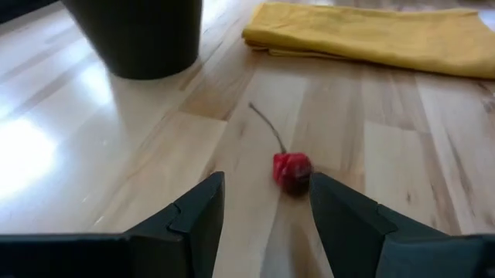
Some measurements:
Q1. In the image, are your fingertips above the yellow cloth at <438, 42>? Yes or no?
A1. No.

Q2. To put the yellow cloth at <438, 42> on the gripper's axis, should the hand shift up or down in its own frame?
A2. It's up.

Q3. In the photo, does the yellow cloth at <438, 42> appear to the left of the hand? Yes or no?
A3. No.

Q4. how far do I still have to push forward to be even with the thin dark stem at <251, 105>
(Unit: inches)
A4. I'd say 3.3 in.

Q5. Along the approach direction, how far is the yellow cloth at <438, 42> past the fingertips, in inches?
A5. The yellow cloth at <438, 42>: 6.2 in.

